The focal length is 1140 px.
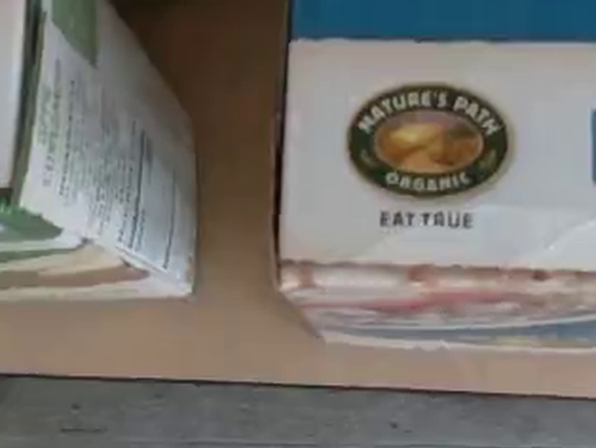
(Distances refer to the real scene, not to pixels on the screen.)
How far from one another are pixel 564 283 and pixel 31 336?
0.830 feet

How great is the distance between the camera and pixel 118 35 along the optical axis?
289mm

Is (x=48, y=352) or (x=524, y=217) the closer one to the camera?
(x=524, y=217)

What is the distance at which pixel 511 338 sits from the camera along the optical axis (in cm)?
31.5

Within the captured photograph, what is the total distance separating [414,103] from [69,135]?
77mm

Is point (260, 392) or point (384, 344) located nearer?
point (384, 344)

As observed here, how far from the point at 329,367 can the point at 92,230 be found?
0.161m

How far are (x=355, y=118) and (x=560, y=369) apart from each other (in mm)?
219

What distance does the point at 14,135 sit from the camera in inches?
8.43

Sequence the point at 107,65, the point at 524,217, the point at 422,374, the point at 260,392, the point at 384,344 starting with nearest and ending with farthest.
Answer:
the point at 524,217, the point at 107,65, the point at 384,344, the point at 422,374, the point at 260,392

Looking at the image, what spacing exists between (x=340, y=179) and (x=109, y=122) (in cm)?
8.7

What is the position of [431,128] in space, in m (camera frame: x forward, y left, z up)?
(0.206, -0.024, 0.017)

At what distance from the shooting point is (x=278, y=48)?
1.372 feet

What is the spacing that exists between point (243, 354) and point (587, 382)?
121 millimetres

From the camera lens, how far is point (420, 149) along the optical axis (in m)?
0.206

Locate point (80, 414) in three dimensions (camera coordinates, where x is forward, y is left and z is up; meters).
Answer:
(0.490, 0.091, -0.080)

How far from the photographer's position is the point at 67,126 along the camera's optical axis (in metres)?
0.239

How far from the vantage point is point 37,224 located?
0.758ft

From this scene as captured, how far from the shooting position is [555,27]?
0.207 m

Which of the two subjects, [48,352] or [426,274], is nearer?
[426,274]

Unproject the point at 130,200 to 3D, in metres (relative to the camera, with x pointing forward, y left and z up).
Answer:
(0.298, 0.044, 0.006)

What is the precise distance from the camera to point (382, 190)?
20.6cm

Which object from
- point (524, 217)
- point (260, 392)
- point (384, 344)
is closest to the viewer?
point (524, 217)
